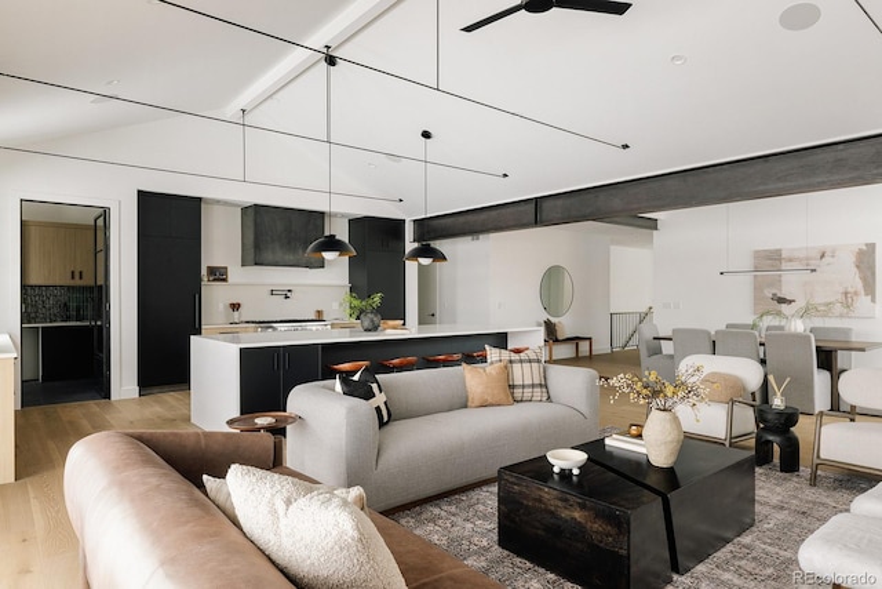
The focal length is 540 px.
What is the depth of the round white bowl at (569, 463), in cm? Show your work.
Endpoints: (545, 454), (588, 459)
Real span ≈ 20.8 cm
Apparent span = √((588 − 545)² + (459 − 454)²) = 43 px
Distance from the camera = focal length × real span / apparent span = 540 × 20.8 / 43 = 261.2 cm
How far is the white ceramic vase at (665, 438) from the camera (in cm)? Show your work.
Endpoints: (663, 410), (663, 468)
Real span ≈ 28.8 cm
Apparent span = 468 − 410 = 58 px
Distance from the camera = focal length × real span / apparent span = 540 × 28.8 / 58 = 268.1 cm
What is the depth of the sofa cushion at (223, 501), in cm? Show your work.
Endpoints: (203, 475), (239, 528)
Real span ≈ 18.0 cm
Apparent span = √((239 − 203)² + (528 − 475)²) = 64 px
Distance from the camera = focal length × real span / apparent span = 540 × 18.0 / 64 = 151.9 cm
